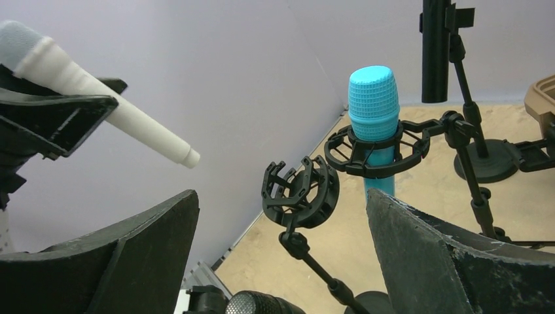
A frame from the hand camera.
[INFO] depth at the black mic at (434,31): 39 centimeters
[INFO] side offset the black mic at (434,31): 21 centimeters to the right
